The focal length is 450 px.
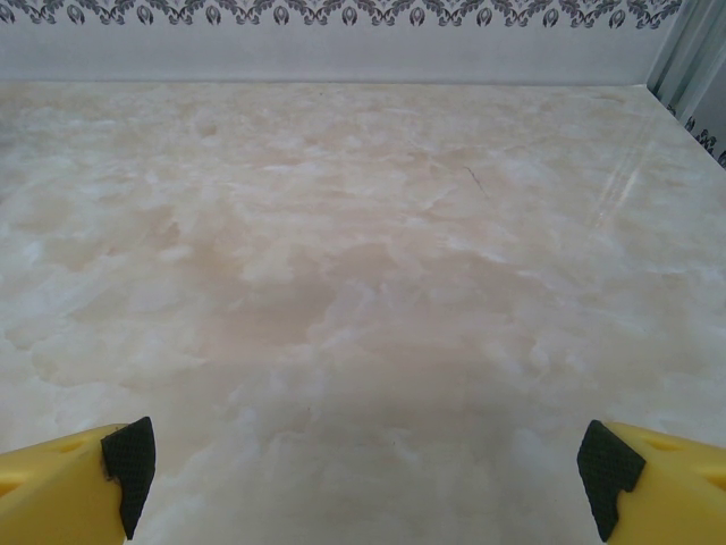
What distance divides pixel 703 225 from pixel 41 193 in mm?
415

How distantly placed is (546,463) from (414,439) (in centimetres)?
5.1

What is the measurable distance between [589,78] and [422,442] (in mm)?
408

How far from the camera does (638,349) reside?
208mm

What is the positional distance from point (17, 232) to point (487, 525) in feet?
0.946

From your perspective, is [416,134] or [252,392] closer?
[252,392]

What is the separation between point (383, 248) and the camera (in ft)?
0.828

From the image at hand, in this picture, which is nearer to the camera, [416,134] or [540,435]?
[540,435]

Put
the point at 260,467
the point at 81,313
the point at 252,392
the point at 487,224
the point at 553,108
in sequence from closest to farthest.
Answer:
the point at 260,467
the point at 252,392
the point at 81,313
the point at 487,224
the point at 553,108

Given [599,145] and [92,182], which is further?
[599,145]

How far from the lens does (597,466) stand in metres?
0.088

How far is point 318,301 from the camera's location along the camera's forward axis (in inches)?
8.87

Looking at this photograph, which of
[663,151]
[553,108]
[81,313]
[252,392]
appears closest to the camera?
[252,392]

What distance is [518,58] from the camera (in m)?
0.414

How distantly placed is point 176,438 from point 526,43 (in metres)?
0.425

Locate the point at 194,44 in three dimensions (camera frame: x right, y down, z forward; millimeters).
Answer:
(-153, -211, 401)

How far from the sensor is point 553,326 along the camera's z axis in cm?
21.7

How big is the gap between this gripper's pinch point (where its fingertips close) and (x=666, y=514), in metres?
0.053

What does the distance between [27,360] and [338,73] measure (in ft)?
1.122

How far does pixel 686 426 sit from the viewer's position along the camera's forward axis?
0.600 feet

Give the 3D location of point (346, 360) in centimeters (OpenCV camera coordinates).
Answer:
(-0.8, 3.8, 20.2)

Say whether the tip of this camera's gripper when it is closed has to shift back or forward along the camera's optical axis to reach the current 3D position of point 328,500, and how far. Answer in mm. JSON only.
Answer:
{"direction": "forward", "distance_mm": 69}

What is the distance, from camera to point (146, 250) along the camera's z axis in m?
0.248

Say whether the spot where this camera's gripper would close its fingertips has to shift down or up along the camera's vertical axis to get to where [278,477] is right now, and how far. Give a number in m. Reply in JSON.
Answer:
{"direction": "down", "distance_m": 0.040}

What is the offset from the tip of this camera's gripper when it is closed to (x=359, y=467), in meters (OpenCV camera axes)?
(-0.002, 0.037, 0.077)

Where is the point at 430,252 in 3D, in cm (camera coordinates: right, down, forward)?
(3.8, -1.4, 25.0)

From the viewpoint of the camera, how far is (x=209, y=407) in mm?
186
